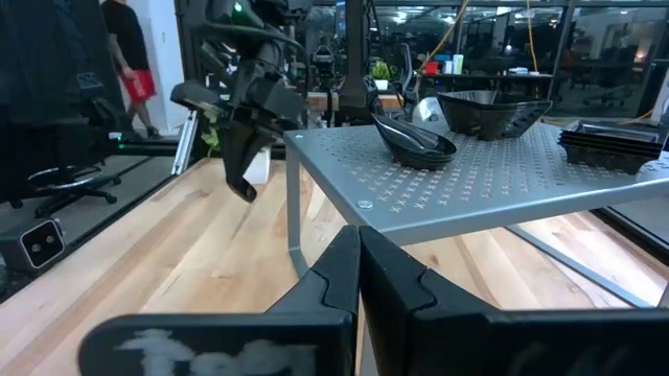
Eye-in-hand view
**Question:** Depth-wise, the surface at (270, 29) or the surface at (232, 349): which comes first?
**Answer:** The surface at (232, 349)

**Question:** Depth-wise, the surface at (526, 255) or the surface at (296, 322): which comes first?
**Answer:** The surface at (296, 322)

**Question:** Depth-wise, the surface at (421, 212) or the surface at (457, 80): which comes first?
**Answer:** The surface at (421, 212)

**Question:** How far off is the surface at (247, 291) from whoever took this picture?
**Answer:** ~35.6 cm

